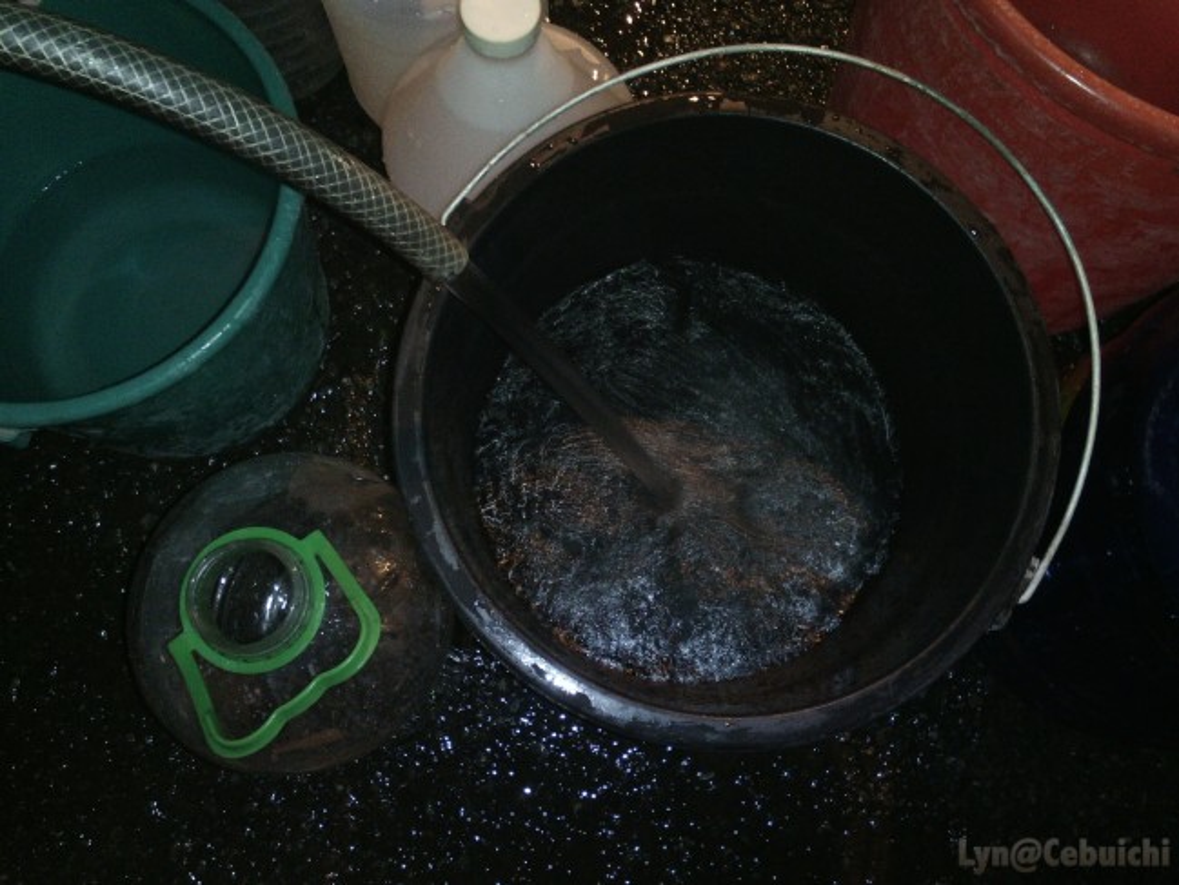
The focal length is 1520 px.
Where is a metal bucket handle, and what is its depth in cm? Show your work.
Location: (981, 131)
Opposite edges: (660, 60), (1096, 387)
Span in the image = √((1096 − 660)² + (387 − 60)²) = 545 px
Real span ≈ 24.9 cm
Distance = focal length × real span ÷ span in the image = 1520 × 24.9 ÷ 545 = 69.4 cm
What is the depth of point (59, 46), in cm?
56.4
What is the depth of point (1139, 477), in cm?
70.5
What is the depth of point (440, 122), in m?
0.819
